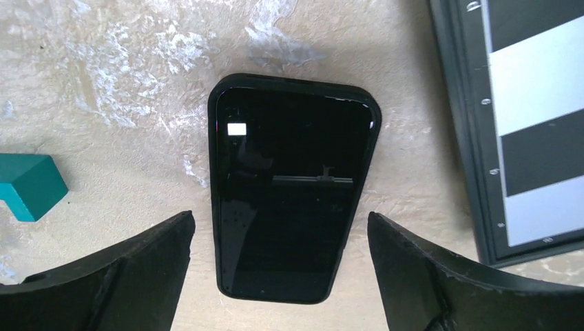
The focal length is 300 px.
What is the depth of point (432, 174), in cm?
15.4
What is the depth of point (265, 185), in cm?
14.9
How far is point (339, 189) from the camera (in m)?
0.149
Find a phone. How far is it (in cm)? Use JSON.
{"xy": [295, 127], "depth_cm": 13.0}
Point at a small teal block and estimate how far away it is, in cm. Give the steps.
Location: (33, 187)
Endpoints: (34, 154), (34, 221)
Size in pixels = 221 - 154 = 67 px
True size ≈ 3.4 cm
Depth = focal length · true size / size in pixels = 300 · 3.4 / 67 = 15.2 cm
